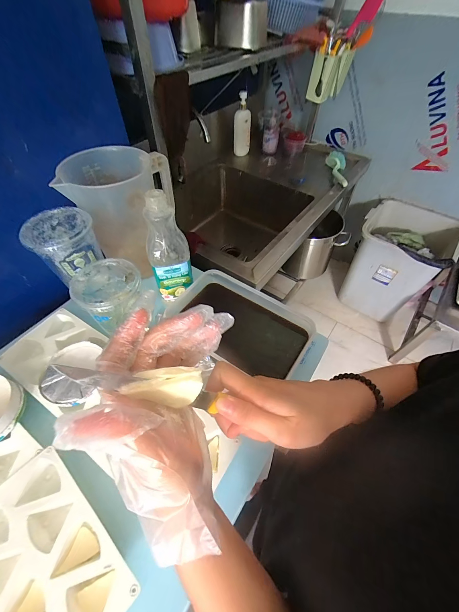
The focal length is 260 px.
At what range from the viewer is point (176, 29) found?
0.645 m

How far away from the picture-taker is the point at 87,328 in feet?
1.671

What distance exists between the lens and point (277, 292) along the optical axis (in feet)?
5.283

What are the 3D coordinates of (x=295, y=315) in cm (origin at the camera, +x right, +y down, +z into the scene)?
(12.7, 1.7, 49.5)

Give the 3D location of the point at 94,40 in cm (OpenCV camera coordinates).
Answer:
(-23.8, -46.8, 45.2)

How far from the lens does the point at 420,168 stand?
1264 millimetres

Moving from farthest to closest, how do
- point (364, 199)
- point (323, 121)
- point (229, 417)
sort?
point (364, 199)
point (323, 121)
point (229, 417)

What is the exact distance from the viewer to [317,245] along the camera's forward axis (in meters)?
1.224

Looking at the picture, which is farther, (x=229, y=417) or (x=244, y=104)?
(x=244, y=104)

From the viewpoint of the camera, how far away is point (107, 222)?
0.509m

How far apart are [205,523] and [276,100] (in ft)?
5.788

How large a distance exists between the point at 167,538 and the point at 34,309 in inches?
29.81

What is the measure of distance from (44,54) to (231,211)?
0.910m

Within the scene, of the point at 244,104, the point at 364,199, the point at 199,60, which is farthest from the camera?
the point at 364,199

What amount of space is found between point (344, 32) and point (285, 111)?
0.419 m

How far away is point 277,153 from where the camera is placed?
124.3cm

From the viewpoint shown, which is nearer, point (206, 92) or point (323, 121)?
point (206, 92)

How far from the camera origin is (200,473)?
17.4 centimetres

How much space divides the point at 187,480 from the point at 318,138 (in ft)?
5.333

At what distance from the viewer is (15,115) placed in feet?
1.607

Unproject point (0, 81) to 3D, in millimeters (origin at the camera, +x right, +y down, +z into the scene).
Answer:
(-403, -395, 451)

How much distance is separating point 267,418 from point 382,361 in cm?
141.2
